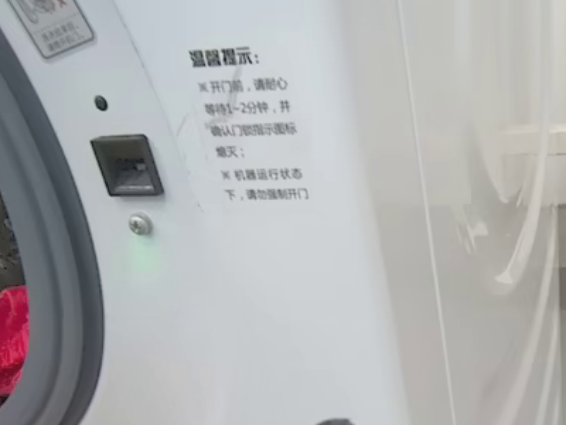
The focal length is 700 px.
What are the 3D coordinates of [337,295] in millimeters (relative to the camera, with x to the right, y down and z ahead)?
(19, 28, 253)

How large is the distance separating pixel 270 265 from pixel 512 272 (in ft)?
0.82

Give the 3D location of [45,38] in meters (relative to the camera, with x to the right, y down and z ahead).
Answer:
(-0.079, -0.058, 0.298)

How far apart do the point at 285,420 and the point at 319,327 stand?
0.05 metres

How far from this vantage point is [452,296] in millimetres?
323

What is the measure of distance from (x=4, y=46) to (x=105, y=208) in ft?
0.21

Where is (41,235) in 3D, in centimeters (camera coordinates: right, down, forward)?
(-9.8, 1.3, 33.8)

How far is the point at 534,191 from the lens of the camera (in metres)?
0.54

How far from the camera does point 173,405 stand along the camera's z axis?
34.5cm

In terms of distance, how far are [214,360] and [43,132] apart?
10.9 cm

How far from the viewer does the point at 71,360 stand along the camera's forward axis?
1.199 feet

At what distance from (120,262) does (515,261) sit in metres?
0.26

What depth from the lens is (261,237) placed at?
26.0 cm

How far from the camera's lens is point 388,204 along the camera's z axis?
0.25m

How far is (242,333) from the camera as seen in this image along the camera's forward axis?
0.28 meters

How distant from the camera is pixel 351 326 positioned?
0.836ft

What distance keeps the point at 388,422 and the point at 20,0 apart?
0.646 feet

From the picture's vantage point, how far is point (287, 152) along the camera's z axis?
0.801 ft
